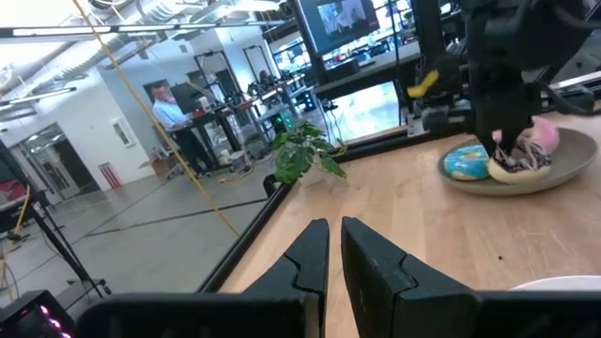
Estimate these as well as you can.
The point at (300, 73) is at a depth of 4.717 m.
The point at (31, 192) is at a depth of 1.967 m.
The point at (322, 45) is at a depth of 1.129 m.
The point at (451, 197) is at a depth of 0.440 m.
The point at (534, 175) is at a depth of 0.371 m.
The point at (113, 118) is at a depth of 4.802 m.
